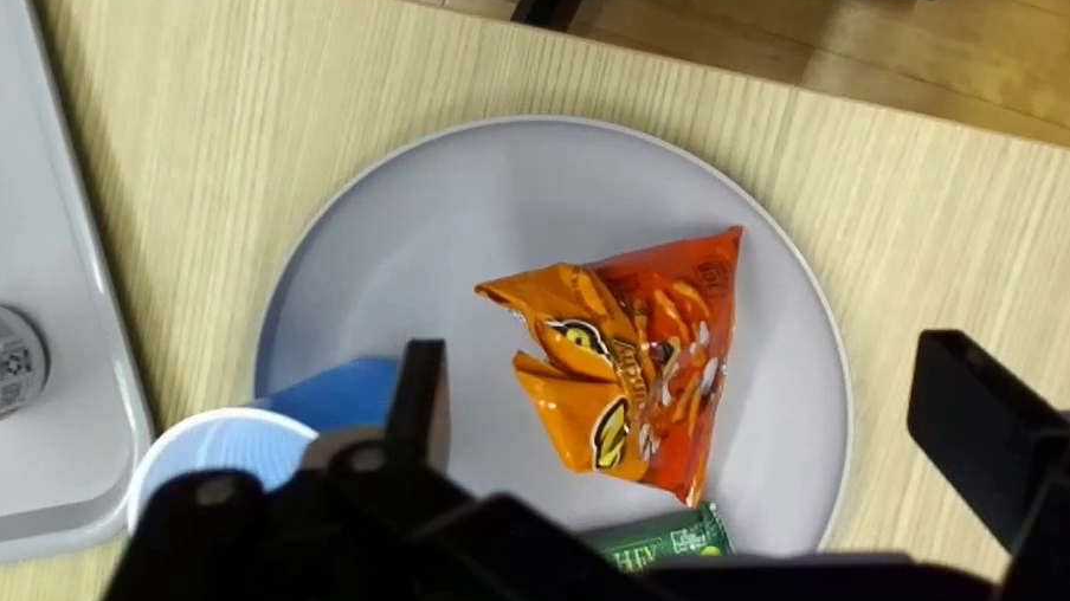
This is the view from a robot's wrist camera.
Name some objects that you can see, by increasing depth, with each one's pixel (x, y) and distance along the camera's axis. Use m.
1. orange snack bag: [636, 346], 0.313 m
2. green snack bar: [632, 547], 0.384 m
3. gray round plate: [399, 254], 0.390 m

